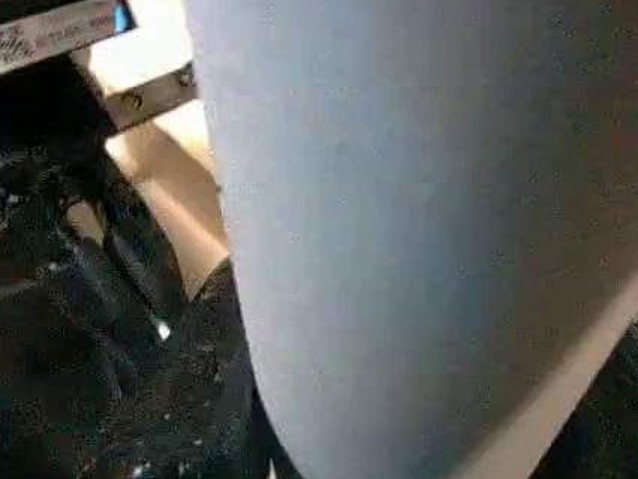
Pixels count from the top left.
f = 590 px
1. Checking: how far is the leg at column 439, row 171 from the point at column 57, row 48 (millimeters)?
About 121 millimeters apart.
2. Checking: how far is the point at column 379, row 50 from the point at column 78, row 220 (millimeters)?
About 182 millimeters apart.
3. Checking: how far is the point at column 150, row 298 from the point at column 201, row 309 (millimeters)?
About 133 millimeters apart.
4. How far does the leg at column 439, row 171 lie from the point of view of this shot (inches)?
I'd estimate 1.7 inches.
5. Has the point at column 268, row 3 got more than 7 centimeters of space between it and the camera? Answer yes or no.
no
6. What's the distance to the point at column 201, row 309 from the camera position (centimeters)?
Looks like 8.3 centimeters.
